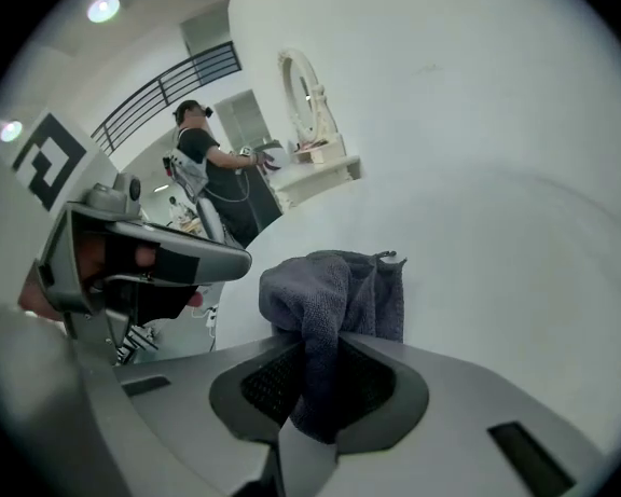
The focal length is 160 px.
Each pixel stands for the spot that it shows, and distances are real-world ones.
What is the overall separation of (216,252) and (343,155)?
99.6 cm

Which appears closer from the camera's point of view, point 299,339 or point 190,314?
point 299,339

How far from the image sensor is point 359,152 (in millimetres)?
772

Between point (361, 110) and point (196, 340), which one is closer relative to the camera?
point (361, 110)

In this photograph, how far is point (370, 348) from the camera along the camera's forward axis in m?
0.074

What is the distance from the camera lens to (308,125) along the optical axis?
117.4 centimetres

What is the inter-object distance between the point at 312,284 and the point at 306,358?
4.7cm

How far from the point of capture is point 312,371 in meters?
0.089

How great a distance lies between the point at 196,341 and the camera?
1.125 meters

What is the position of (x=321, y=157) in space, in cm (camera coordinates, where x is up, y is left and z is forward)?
(52.8, -6.0, 88.7)

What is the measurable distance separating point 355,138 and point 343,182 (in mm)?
243

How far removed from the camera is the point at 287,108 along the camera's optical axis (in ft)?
3.870

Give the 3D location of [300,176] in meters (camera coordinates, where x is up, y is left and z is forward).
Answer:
(0.377, 0.056, 0.821)

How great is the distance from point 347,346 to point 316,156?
1.051 meters

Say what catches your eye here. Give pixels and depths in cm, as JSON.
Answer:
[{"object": "cloth", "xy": [329, 288], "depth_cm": 9.9}]

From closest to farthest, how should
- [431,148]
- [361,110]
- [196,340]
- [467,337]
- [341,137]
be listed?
1. [467,337]
2. [431,148]
3. [361,110]
4. [341,137]
5. [196,340]

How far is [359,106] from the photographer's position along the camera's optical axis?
58.5cm

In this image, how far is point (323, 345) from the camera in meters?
0.086
